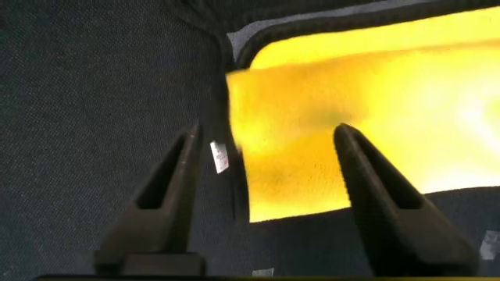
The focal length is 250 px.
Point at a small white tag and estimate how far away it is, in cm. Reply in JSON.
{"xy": [219, 156], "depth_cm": 18.5}
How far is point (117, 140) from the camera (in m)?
0.18
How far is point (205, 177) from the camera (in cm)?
18.8
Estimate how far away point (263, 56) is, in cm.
16.7
